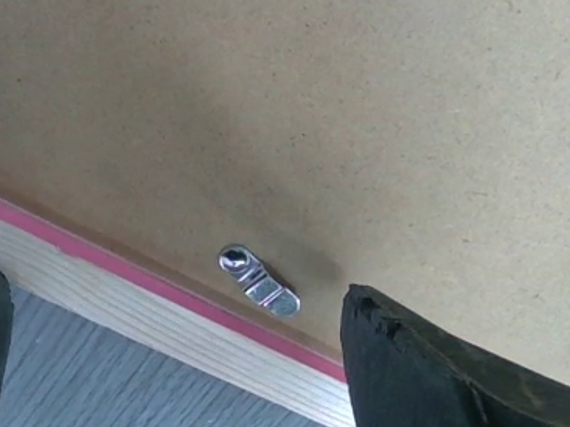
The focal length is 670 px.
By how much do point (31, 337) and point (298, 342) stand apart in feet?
0.235

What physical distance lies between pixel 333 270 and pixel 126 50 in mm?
69

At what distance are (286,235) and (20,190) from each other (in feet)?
0.198

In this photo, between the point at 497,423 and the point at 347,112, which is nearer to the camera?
the point at 497,423

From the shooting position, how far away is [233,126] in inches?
5.49

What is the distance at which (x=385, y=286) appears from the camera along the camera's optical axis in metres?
0.164

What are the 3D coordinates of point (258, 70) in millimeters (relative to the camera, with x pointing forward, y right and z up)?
(134, -6, 28)

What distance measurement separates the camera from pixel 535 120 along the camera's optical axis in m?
0.146

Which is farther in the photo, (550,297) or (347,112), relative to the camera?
(550,297)

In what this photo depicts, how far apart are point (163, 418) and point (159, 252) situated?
0.065m

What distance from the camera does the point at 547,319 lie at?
173 millimetres

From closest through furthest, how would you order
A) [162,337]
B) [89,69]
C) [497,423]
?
[497,423] → [89,69] → [162,337]

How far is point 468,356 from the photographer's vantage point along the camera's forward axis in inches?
4.08

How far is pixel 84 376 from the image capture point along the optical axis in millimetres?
183

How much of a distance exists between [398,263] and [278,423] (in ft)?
0.224

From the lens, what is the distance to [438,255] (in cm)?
16.1

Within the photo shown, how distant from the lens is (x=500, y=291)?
16.8 cm

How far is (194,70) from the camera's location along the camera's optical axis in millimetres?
133

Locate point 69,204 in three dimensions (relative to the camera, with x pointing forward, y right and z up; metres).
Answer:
(0.144, -0.048, 0.002)

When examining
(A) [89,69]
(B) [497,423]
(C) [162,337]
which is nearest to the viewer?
(B) [497,423]

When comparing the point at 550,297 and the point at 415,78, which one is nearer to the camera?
the point at 415,78

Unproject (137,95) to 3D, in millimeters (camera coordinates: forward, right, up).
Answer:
(134, -30, 24)

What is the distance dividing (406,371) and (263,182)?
0.053m
